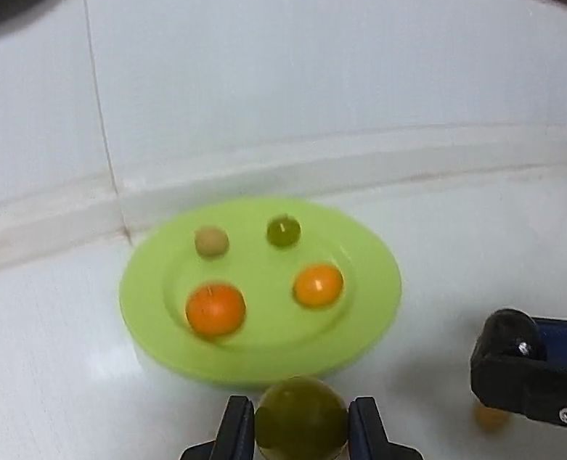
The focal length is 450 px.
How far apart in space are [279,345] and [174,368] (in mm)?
75

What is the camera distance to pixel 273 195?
465mm

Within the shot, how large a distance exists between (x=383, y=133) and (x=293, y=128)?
4.32 inches

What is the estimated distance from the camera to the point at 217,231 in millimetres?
380

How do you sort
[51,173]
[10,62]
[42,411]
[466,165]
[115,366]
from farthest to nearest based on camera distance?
1. [466,165]
2. [51,173]
3. [10,62]
4. [115,366]
5. [42,411]

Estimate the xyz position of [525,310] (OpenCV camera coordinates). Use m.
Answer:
(0.206, 0.063, 0.334)

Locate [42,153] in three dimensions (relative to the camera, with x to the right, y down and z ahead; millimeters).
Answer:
(-221, -77, 366)

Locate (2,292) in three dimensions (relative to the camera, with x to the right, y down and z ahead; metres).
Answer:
(-0.264, 0.048, 0.356)

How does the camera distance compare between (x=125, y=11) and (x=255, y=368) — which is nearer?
(x=255, y=368)

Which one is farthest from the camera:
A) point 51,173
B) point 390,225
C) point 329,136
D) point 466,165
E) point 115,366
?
point 466,165

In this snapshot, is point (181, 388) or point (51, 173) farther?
point (51, 173)

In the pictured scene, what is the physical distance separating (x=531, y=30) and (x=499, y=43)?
0.060m

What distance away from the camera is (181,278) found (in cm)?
35.6

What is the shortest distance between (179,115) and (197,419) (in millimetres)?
271

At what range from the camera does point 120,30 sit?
0.337m

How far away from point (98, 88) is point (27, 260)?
0.182 meters

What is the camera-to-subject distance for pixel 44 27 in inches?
12.17

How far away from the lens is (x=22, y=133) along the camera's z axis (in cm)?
34.8

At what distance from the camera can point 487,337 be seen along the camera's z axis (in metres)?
0.141

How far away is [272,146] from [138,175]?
13.7 centimetres

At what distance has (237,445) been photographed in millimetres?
90

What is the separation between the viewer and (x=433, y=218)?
44.8 centimetres
